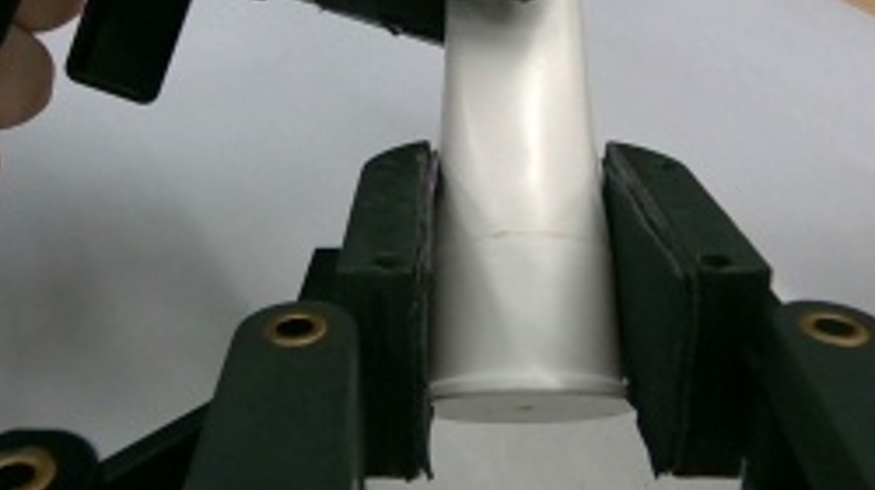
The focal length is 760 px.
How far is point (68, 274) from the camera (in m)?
0.209
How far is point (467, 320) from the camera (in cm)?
7.6
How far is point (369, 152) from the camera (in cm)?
27.0
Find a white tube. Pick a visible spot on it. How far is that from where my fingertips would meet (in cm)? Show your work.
Where the fingertips would meet: at (510, 201), depth ≈ 11.2 cm
White tube: at (526, 362), depth ≈ 7.3 cm
Ahead = object depth − fingertip depth = 7.3 − 11.2 = -3.9 cm
Right of the fingertips ≈ -0.1 cm
Down from the fingertips ≈ 1.3 cm
Distance = √(ahead² + right² + down²) = √((-3.9)² + (-0.1)² + 1.3²) = 4.1 cm
